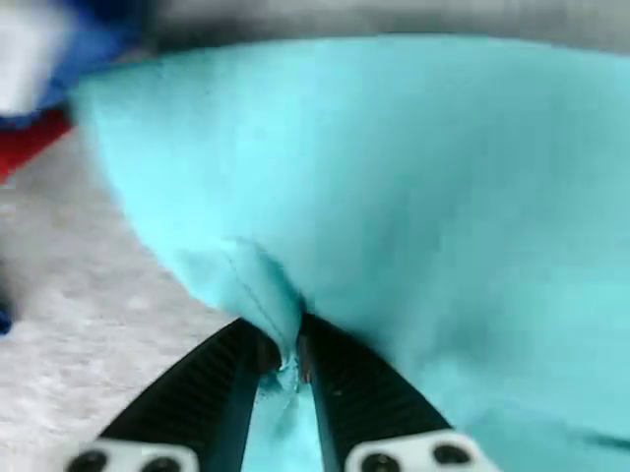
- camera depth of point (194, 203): 3.9 inches
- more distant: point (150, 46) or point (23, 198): point (23, 198)
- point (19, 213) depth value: 4.1 inches
